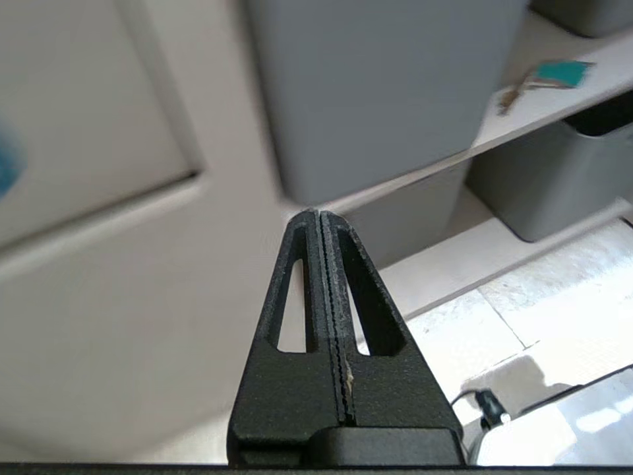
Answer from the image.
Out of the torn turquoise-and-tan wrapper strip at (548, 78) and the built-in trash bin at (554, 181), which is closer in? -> The torn turquoise-and-tan wrapper strip is in front.
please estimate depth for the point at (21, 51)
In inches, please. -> Its depth is about 8.3 inches.
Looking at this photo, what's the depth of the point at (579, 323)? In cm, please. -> Roughly 82.9 centimeters from the viewpoint.
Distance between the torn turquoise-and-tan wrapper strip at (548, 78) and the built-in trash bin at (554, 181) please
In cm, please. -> Looks like 23.6 centimeters.
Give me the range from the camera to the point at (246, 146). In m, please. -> Around 0.322 meters.
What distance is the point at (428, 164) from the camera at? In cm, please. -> 48.3 centimeters, roughly.
